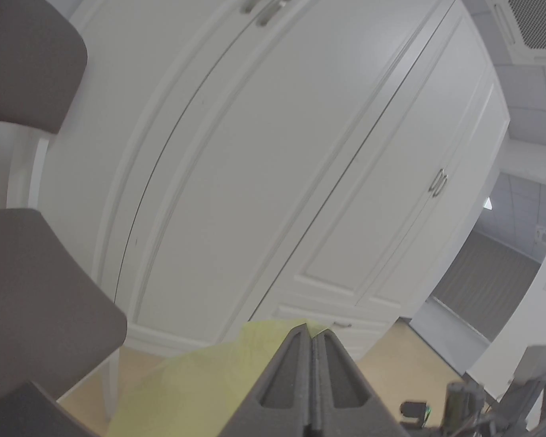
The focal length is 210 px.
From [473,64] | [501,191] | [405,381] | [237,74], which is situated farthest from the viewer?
[501,191]

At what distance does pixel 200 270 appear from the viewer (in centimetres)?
52.2

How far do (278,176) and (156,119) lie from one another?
0.958ft

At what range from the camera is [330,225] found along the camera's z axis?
569mm

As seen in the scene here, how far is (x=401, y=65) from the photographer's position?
430 mm

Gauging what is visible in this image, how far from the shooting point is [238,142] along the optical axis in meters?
0.434

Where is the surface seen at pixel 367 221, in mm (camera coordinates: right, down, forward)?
(295, 8, 599)

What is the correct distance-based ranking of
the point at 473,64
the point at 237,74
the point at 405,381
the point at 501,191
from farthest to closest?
the point at 501,191 > the point at 405,381 > the point at 473,64 > the point at 237,74

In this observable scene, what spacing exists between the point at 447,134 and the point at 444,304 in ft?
20.479

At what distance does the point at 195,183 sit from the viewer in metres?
0.444

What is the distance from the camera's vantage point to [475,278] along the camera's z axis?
3.866 meters

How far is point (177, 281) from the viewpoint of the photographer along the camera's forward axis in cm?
51.8

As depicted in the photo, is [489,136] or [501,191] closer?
[489,136]

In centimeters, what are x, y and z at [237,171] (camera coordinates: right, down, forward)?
(-8.1, -10.3, 45.6)

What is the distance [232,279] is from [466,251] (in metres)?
6.812

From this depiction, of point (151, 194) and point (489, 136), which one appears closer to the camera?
point (151, 194)

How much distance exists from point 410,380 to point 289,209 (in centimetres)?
157.9

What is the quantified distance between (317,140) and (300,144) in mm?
44

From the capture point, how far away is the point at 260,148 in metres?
0.449

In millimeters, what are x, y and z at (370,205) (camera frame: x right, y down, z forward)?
(295, -41, 579)

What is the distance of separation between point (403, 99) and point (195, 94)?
1.800ft

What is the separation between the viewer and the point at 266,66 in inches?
15.09

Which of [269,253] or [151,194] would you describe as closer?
[151,194]
